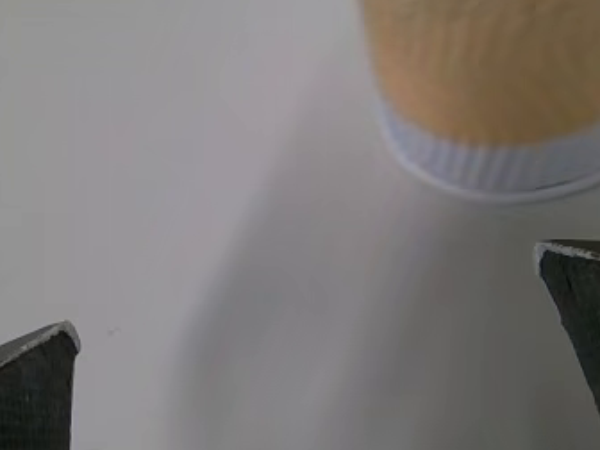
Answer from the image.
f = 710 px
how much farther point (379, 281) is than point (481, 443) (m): 0.02
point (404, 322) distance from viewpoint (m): 0.16
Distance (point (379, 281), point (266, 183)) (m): 0.04
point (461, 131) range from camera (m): 0.15
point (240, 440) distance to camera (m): 0.15
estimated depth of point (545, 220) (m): 0.16
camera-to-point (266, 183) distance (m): 0.18
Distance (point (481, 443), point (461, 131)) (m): 0.06
